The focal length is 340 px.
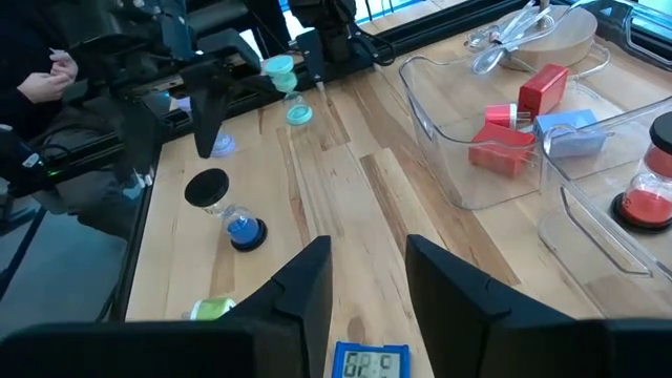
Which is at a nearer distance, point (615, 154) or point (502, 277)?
point (502, 277)

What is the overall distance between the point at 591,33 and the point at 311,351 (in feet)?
1.898

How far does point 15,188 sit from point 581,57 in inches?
37.49

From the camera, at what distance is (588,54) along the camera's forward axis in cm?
47.9

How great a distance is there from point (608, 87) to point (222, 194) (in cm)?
48.7

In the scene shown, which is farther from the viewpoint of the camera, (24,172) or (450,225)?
(24,172)

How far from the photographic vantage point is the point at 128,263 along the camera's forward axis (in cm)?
43.7

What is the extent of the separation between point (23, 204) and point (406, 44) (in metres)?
2.685

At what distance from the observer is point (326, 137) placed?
509 mm

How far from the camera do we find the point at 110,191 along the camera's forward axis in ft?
3.705

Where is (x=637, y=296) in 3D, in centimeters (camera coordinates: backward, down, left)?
(-26.8, 8.6, -23.6)

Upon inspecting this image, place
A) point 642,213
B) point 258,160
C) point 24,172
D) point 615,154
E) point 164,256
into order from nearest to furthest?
1. point 642,213
2. point 615,154
3. point 164,256
4. point 258,160
5. point 24,172

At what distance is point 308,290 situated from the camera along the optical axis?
0.068 m

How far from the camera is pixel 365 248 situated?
14.30 inches

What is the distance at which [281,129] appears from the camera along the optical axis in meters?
0.551

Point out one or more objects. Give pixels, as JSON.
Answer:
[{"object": "blue timer", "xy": [361, 363]}]

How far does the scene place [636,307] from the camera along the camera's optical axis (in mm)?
264

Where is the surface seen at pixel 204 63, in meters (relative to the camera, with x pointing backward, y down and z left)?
(-0.285, -0.106, 0.117)
